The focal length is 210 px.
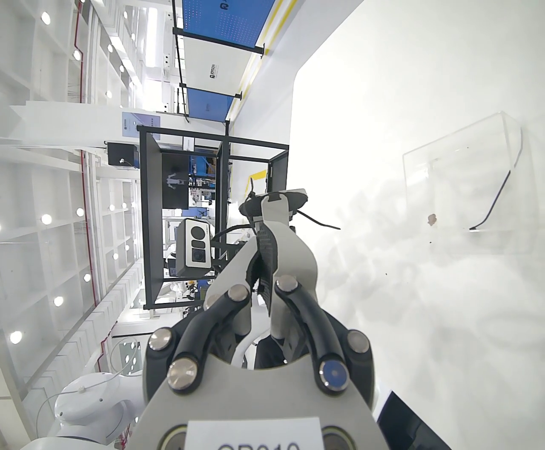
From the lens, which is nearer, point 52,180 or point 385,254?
point 385,254

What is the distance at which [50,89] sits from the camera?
2.778 m

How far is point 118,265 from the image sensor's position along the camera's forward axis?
4669 millimetres

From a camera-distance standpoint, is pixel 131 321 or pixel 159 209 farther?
pixel 131 321

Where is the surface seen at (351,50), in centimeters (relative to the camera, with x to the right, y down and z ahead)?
(16.1, -31.9, 35.8)

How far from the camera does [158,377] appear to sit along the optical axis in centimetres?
6.1

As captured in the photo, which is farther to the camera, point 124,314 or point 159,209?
point 124,314

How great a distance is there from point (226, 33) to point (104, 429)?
3.215 meters

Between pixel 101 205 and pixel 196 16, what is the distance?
3829mm

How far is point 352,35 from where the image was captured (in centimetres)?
35.3

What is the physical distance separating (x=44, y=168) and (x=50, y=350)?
275.3 cm

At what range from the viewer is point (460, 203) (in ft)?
0.671

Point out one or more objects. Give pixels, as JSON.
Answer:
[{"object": "curved black strip", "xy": [498, 192]}]

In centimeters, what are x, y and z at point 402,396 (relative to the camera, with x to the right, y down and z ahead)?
(18.4, 23.3, 25.5)

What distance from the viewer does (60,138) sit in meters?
2.569

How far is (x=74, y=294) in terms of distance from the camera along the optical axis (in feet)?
11.476

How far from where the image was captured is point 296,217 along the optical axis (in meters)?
0.566

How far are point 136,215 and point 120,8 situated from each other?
430.9 centimetres
